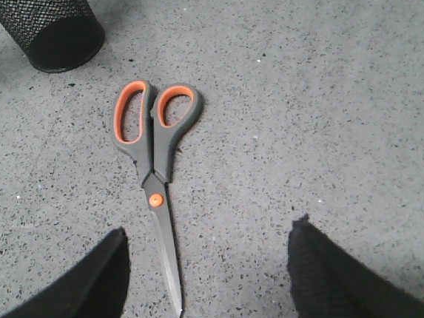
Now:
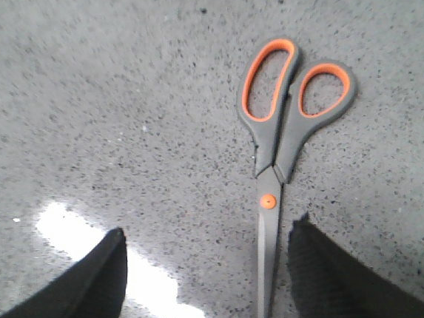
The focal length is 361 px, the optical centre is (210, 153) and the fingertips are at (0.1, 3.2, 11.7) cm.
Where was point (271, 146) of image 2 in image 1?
[147, 157]
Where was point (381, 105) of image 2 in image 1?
[224, 103]
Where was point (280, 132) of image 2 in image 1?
[153, 146]
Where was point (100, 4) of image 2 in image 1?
out of view
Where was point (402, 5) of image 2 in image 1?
[218, 36]
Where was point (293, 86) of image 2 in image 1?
[153, 110]
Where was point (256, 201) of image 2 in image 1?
[148, 206]
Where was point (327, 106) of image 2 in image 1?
[182, 115]
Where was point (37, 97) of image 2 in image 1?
out of view
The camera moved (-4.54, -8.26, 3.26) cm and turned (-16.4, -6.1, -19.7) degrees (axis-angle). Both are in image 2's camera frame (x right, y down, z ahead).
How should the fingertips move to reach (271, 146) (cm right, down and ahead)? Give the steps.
In image 1: (147, 157)
Lens distortion: small
Without the rotation = (147, 157) rotated by (16.4, 6.1, 19.7) degrees = (204, 38)
Parallax in y = 38 - 146 = -108 px
Pixels from centre = 38 - 153 = -115 px
Depth = (focal length · move down - pixels from centre · move ahead) / parallax = (361 · (-8.26) - (-115) · 3.26) / (-108) = (-2981.86 - (-374.9)) / (-108) = -2606.96 / (-108) = 24.1 cm
Right of the camera = (x - centre x) · depth / focal length = (271 - 210) · 24.1 / 361 = 4.1 cm
Down from the camera = (y - centre y) · depth / focal length = (146 - 153) · 24.1 / 361 = -0.5 cm
From the fingertips = (right, down, depth) - fingertips = (4.1, -0.5, 24.1) - (0.1, 3.2, 11.7) = (4.0, -3.7, 12.4) cm
Between the fingers? no
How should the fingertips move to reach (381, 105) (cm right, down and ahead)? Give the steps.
In image 1: (224, 103)
Lens distortion: small
Without the rotation = (224, 103) rotated by (16.4, 6.1, 19.7) degrees = (302, 7)
Parallax in y = 7 - 105 = -98 px
Pixels from centre = 7 - 153 = -146 px
Depth = (focal length · move down - pixels from centre · move ahead) / parallax = (361 · (-8.26) - (-146) · 3.26) / (-98) = (-2981.86 - (-475.96)) / (-98) = -2505.9 / (-98) = 25.6 cm
Right of the camera ≈ 11.9 cm
Down from the camera ≈ -3.4 cm
From the fingertips = (right, down, depth) - fingertips = (11.9, -3.4, 25.6) - (0.1, 3.2, 11.7) = (11.8, -6.6, 13.9) cm
Between the fingers? no
